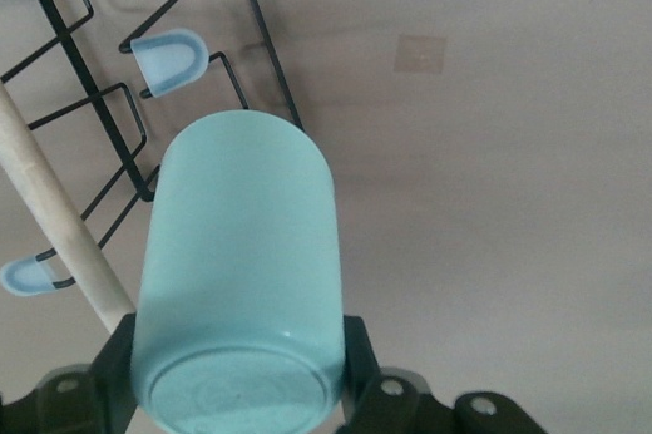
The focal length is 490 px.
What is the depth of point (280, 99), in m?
0.327
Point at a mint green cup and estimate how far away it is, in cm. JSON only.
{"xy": [238, 358], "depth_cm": 11.8}
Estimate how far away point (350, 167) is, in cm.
34.5
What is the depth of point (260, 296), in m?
0.124
